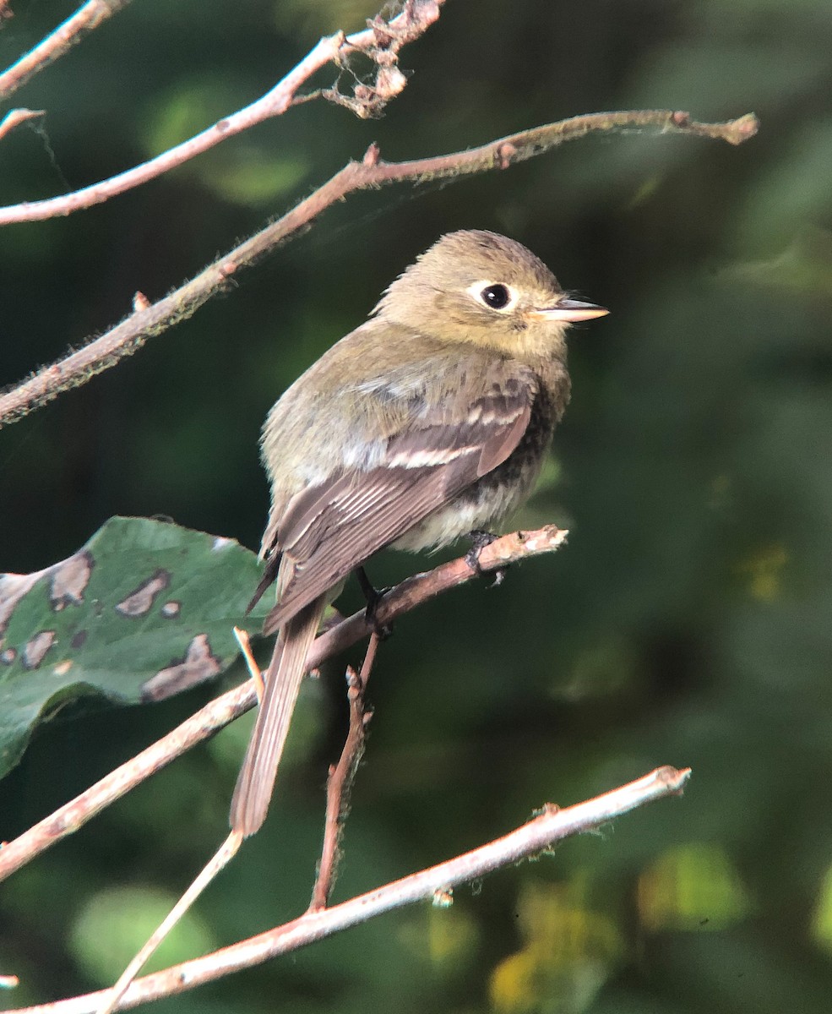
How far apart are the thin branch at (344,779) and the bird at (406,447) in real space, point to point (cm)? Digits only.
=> 6.5
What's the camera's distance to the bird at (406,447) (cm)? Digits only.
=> 31.8
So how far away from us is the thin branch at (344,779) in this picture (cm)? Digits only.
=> 29.6
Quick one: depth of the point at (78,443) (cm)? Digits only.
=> 32.0
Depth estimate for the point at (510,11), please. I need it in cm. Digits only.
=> 33.2
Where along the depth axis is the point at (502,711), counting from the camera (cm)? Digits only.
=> 33.2
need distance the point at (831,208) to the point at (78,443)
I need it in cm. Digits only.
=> 15.8
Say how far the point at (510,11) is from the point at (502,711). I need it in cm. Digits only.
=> 14.1
